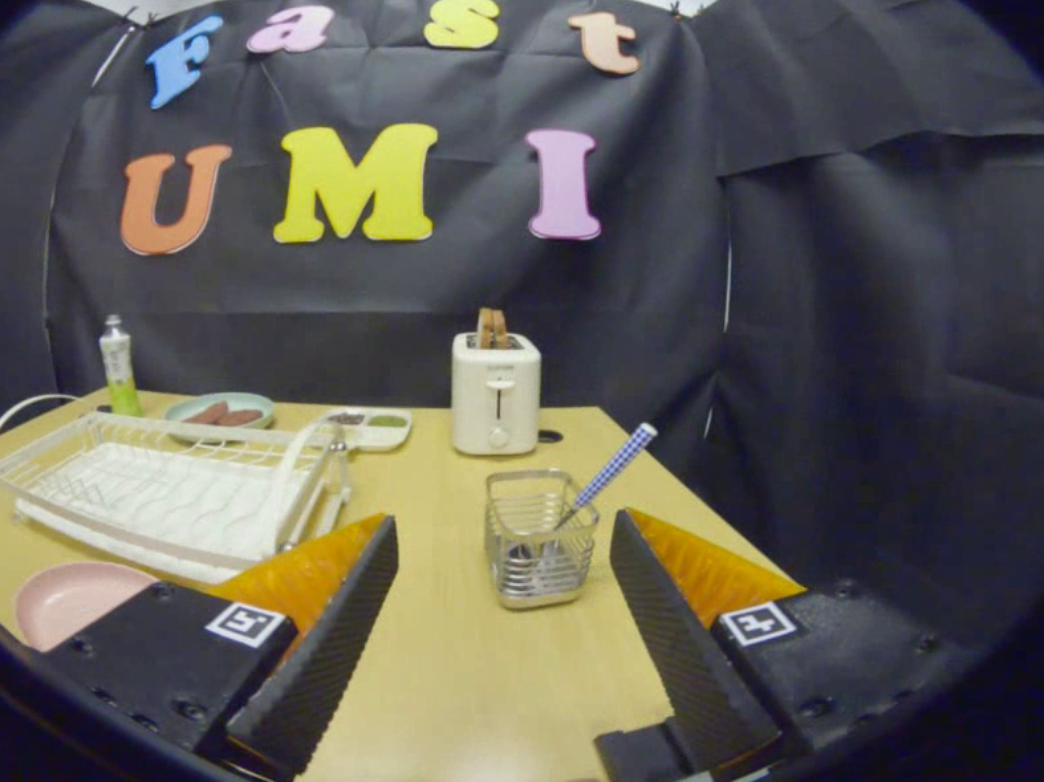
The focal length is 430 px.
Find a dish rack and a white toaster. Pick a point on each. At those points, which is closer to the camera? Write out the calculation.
Dish rack: at (193, 497), depth ≈ 34.5 cm
White toaster: at (499, 371), depth ≈ 56.8 cm
Depths: 34.5 < 56.8
Answer: dish rack
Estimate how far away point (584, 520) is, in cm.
29.5
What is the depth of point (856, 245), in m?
0.547
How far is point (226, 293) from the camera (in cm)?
78.0
